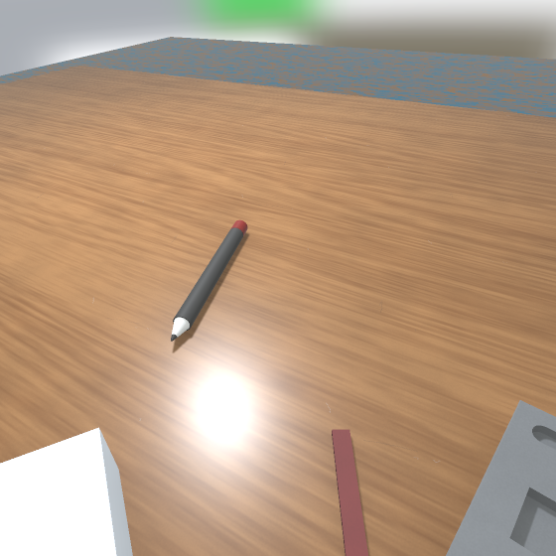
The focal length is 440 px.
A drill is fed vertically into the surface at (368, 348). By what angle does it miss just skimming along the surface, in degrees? Approx. 90°
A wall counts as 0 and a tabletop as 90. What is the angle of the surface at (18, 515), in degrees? Approx. 90°
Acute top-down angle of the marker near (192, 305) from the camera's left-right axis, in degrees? Approx. 76°
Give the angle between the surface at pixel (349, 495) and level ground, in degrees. Approx. 0°
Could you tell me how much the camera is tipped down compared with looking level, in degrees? Approx. 37°
